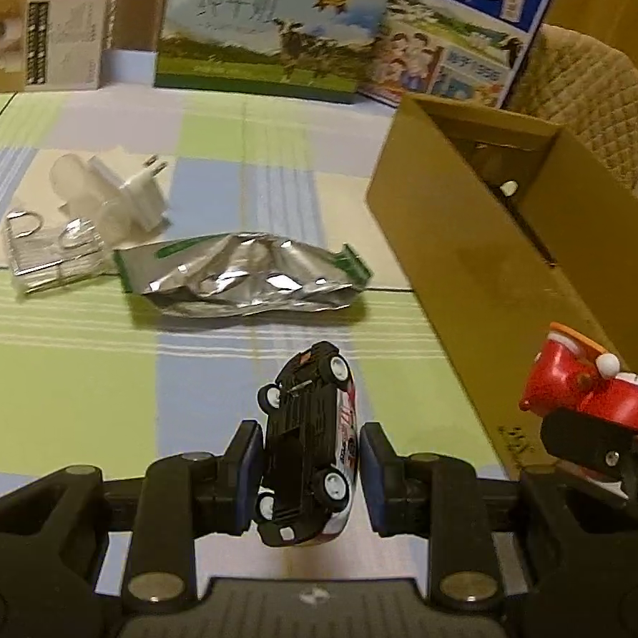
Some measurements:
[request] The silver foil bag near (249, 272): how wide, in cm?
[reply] 6.0 centimetres
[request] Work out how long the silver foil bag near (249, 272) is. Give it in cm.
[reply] 18.1 centimetres
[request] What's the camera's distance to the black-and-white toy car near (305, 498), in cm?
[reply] 13.5 centimetres
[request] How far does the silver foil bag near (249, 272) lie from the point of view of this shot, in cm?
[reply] 38.7 centimetres
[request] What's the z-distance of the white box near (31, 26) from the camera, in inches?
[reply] 18.9 inches
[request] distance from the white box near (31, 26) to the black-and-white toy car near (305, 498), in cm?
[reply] 59.2 centimetres
